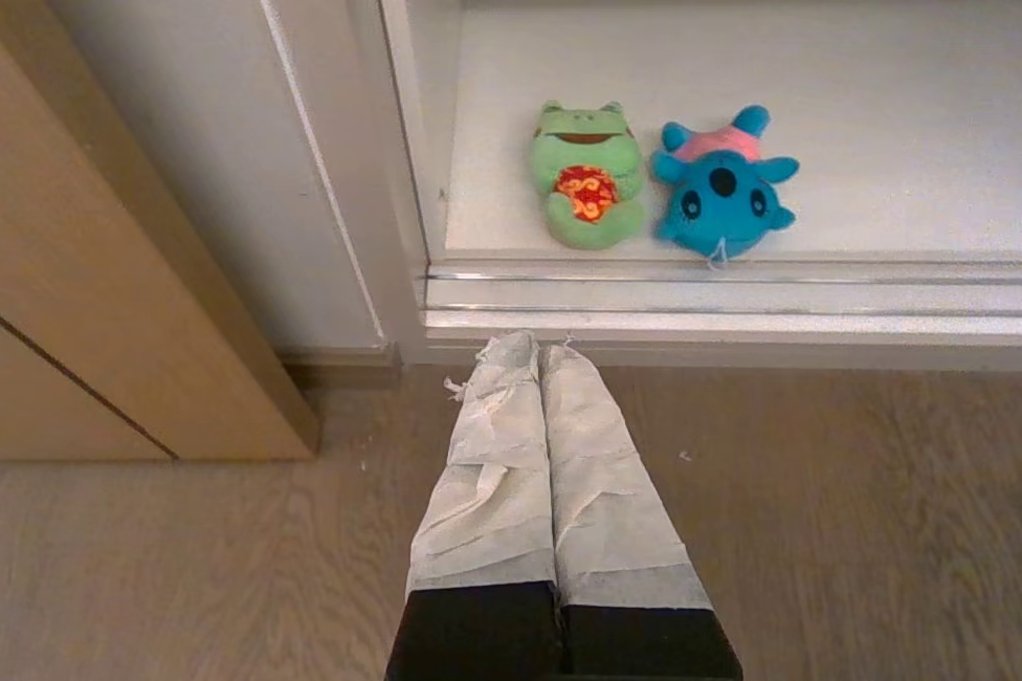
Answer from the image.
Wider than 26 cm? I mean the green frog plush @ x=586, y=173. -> no
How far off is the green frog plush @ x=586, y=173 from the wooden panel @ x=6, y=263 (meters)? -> 0.554 m
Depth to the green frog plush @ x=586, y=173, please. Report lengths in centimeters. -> 74.6 cm
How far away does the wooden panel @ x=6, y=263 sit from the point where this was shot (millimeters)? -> 421 mm
